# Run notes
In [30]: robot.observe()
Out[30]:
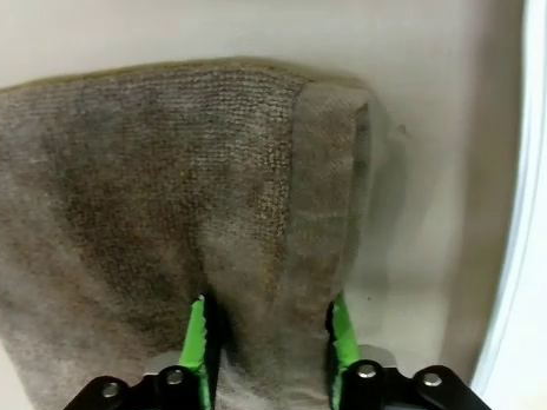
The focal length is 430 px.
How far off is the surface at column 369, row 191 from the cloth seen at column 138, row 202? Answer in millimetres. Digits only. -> 72
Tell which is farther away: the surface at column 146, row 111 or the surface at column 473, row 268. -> surface at column 473, row 268
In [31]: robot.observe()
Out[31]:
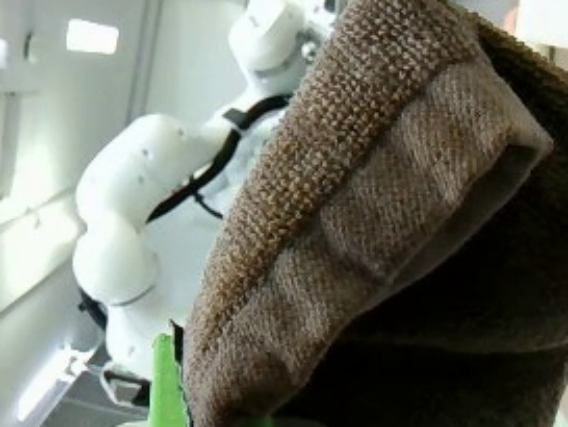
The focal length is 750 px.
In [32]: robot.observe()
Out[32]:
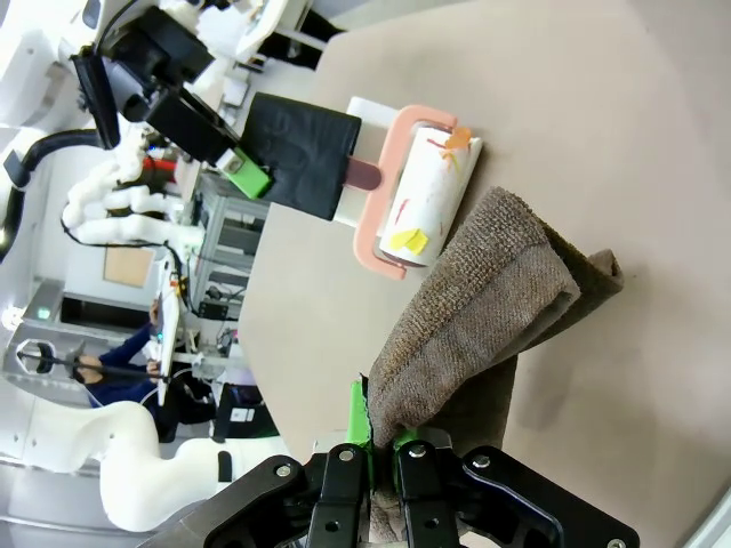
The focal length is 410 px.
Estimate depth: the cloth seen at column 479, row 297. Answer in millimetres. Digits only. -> 110
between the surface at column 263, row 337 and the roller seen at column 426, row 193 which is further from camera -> surface at column 263, row 337
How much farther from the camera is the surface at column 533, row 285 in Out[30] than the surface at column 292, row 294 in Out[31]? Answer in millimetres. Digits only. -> 41
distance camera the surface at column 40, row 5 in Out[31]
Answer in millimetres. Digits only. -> 3523
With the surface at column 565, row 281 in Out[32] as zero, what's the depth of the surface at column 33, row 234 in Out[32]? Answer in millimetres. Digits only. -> 3724
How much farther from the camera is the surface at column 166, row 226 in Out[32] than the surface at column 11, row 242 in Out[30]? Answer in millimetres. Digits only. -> 1714
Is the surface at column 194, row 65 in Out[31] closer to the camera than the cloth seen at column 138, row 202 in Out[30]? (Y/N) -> N.
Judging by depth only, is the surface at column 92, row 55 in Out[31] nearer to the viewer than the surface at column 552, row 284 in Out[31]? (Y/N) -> N.
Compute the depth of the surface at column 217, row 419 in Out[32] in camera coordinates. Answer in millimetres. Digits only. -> 2060
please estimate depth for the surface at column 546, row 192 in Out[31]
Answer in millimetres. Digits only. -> 115
